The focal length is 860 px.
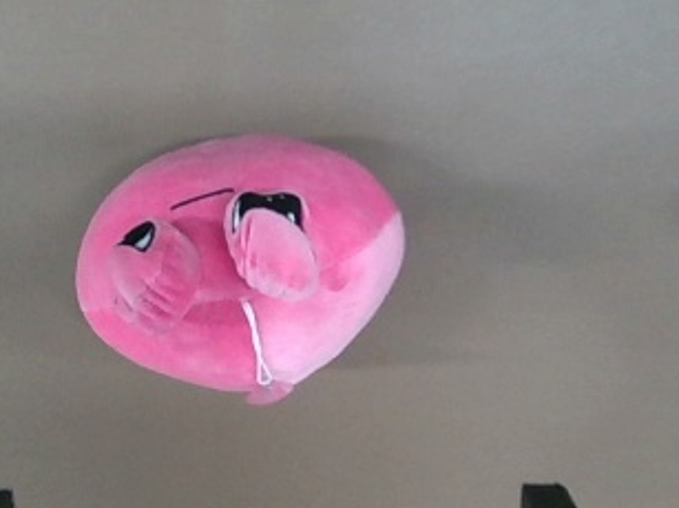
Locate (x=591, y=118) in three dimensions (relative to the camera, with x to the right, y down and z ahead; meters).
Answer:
(0.160, -0.087, 0.541)

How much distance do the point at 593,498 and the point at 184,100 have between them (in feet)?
1.269

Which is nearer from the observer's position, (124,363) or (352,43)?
(352,43)

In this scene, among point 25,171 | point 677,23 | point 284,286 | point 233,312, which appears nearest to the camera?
point 284,286

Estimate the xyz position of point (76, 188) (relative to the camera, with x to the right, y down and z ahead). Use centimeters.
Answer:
(-17.8, -4.5, 57.4)

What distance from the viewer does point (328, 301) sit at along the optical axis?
44.3 centimetres

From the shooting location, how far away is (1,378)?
61.0cm

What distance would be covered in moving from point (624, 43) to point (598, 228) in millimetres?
119

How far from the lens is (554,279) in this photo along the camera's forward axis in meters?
0.567

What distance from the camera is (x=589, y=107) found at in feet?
1.770

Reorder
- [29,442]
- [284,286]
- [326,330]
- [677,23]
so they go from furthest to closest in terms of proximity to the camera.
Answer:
1. [29,442]
2. [677,23]
3. [326,330]
4. [284,286]

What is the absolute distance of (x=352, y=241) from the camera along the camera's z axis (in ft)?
1.467

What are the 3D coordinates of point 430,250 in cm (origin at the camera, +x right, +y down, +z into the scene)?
(6.0, -0.3, 56.8)

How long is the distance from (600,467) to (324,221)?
293 millimetres

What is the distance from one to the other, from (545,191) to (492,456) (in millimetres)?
186

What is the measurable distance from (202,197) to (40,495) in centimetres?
32.4

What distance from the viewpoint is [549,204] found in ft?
1.823

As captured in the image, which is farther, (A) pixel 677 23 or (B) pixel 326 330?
(A) pixel 677 23

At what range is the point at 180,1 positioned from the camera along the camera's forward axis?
0.540 metres

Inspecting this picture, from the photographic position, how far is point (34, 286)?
59.2cm

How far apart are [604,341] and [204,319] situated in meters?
0.283

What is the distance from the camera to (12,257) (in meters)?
0.588

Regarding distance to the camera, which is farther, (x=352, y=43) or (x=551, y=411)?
(x=551, y=411)
